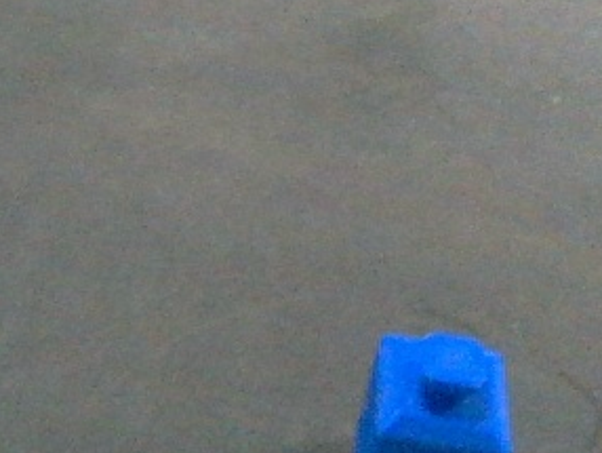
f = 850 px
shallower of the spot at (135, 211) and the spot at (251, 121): The spot at (135, 211).
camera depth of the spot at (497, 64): 0.667 meters.
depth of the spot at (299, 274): 0.457 meters.
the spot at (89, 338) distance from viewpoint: 0.407 meters.
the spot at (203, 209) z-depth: 0.492 meters.
